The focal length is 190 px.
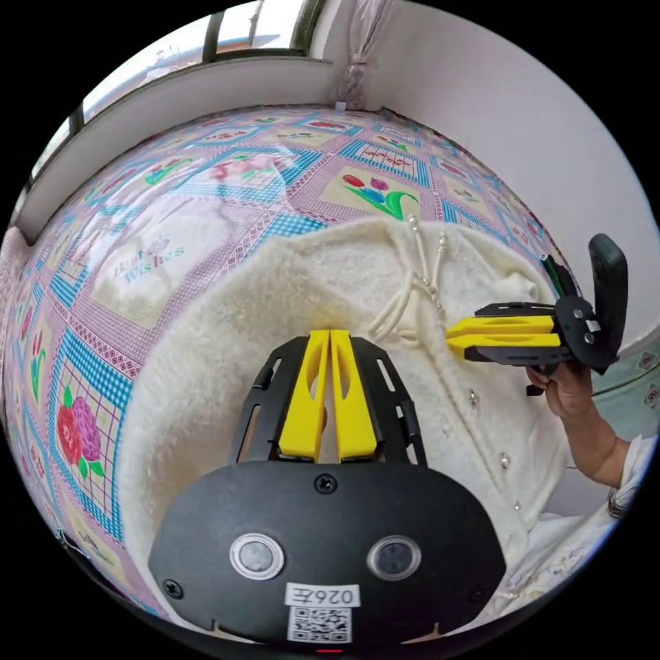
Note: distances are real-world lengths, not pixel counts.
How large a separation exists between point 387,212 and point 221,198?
10.43 inches

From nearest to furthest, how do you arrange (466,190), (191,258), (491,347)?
1. (491,347)
2. (191,258)
3. (466,190)

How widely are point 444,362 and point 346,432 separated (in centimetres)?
14.9

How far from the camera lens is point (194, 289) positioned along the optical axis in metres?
0.171

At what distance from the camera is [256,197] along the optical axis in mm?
236

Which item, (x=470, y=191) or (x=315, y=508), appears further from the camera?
(x=470, y=191)

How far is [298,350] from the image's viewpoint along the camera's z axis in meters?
0.106

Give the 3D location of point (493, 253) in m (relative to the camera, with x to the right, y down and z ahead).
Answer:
(0.264, -0.136, 0.235)

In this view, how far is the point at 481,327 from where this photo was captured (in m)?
0.148

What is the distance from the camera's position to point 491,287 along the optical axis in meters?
0.223

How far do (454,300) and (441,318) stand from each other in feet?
0.129

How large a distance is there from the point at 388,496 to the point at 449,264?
0.894 ft

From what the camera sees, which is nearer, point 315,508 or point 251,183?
point 315,508

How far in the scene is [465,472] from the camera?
0.138 m

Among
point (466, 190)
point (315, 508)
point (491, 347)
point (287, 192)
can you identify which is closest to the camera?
point (315, 508)

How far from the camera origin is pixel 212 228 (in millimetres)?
202

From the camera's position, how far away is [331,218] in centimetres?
24.0

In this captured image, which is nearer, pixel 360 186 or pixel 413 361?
pixel 413 361

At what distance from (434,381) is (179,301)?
0.885 ft

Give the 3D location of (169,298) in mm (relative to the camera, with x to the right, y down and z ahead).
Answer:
(-175, -41, 162)

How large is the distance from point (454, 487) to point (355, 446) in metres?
0.037

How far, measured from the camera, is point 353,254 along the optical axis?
0.207 meters

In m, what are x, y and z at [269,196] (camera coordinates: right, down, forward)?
(-0.096, -0.211, 0.240)
